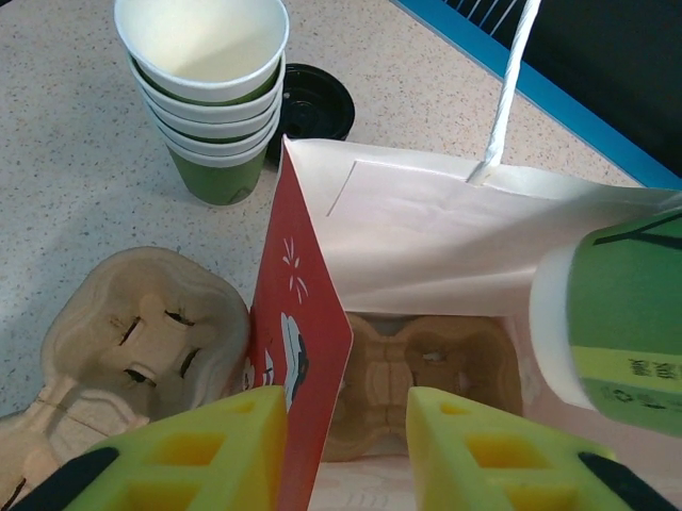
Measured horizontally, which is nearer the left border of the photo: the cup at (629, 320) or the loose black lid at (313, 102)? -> the loose black lid
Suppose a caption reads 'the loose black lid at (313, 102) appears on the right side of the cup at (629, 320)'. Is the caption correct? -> no
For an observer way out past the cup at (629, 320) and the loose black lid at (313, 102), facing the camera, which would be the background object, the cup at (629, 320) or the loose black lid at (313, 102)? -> the cup
